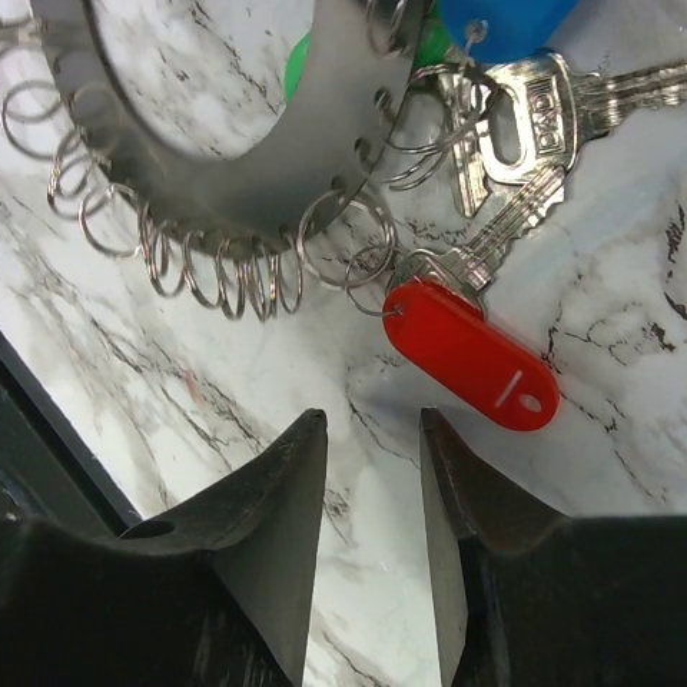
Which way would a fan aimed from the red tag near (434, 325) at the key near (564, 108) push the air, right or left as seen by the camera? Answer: right
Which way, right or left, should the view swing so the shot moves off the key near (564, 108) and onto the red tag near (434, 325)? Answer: left
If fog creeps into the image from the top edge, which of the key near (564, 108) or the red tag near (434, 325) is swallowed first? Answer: the key
